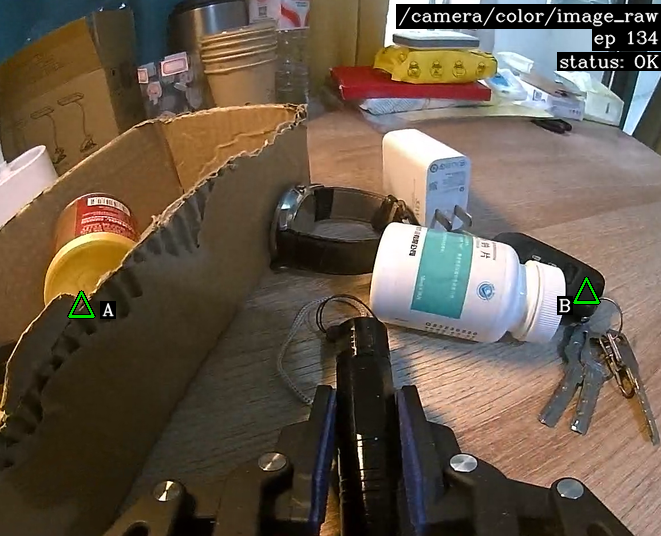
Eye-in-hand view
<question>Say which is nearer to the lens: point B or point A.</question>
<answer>point A</answer>
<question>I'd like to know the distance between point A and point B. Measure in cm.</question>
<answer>19.5</answer>
